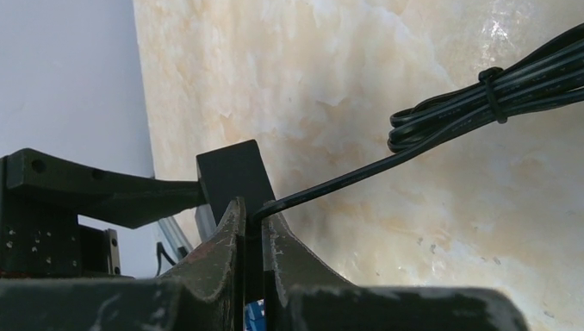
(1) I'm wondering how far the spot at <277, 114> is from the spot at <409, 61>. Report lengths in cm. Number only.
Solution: 11.5
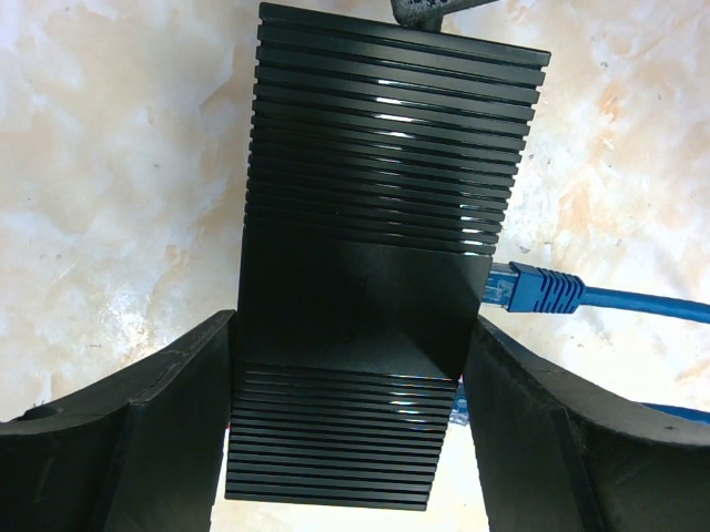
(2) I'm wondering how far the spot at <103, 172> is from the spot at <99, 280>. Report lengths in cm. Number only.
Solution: 4.2
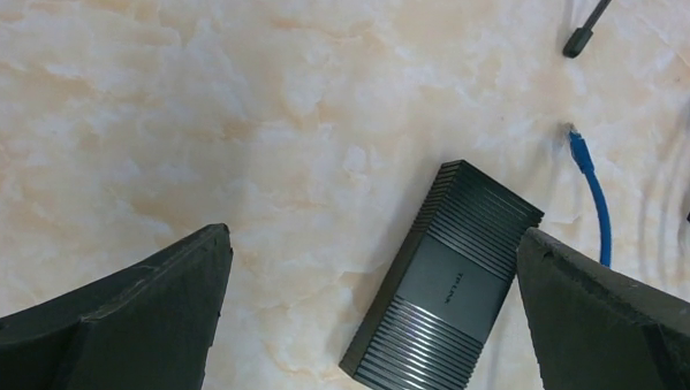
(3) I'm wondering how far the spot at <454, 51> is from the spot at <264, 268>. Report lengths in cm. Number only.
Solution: 18.6
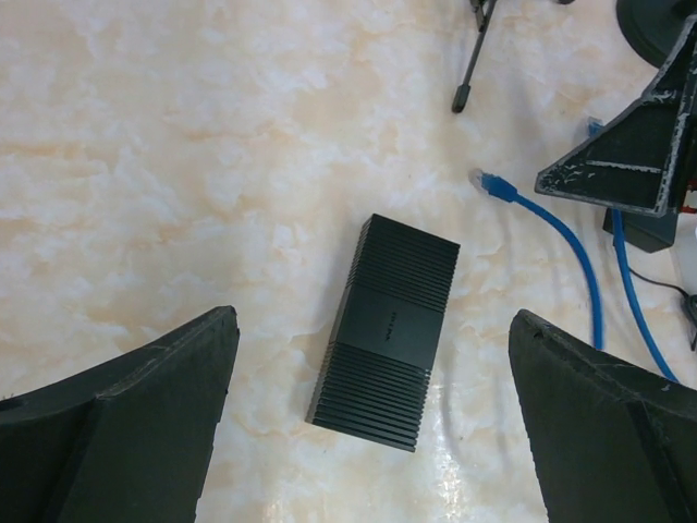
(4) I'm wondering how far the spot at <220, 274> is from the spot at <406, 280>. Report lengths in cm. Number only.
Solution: 12.1
